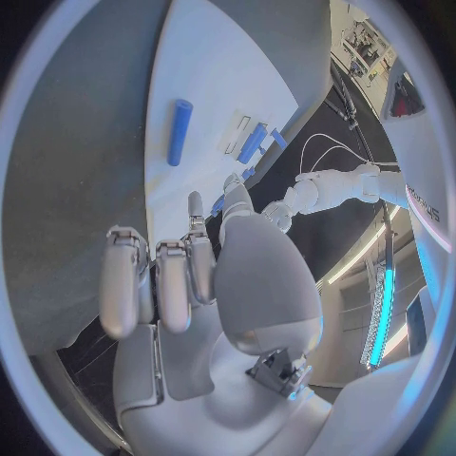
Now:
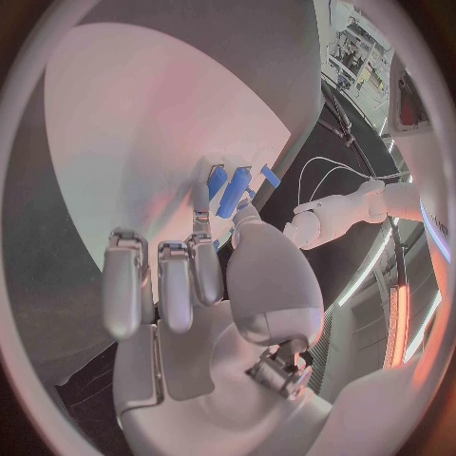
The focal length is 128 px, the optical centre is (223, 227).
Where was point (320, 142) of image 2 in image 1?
[325, 120]
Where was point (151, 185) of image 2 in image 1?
[204, 119]
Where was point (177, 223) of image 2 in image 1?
[207, 159]
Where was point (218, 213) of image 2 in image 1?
[238, 158]
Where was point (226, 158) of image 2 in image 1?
[250, 114]
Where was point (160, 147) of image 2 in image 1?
[217, 93]
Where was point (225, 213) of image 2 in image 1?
[244, 158]
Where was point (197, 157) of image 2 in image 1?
[234, 107]
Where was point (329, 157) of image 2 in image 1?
[331, 135]
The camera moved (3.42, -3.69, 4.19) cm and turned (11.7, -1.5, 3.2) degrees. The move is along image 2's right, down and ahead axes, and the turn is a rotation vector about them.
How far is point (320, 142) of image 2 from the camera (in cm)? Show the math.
Same point in image 1: (325, 120)
Lens distortion: too large to triangulate
Depth ≈ 49.8 cm
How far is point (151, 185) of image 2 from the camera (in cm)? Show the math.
Same point in image 1: (204, 119)
Lens distortion: too large to triangulate
Depth ≈ 8.7 cm
